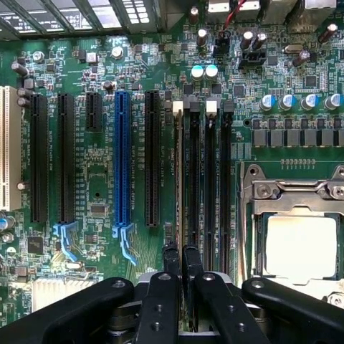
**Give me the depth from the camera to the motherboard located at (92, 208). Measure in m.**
Maybe 0.198 metres.

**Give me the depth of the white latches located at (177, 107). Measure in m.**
Maybe 0.177 metres.

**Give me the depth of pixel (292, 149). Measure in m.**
Maybe 0.190 metres.

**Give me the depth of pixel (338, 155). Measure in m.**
Maybe 0.188 metres.

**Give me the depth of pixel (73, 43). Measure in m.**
Maybe 0.199 metres.

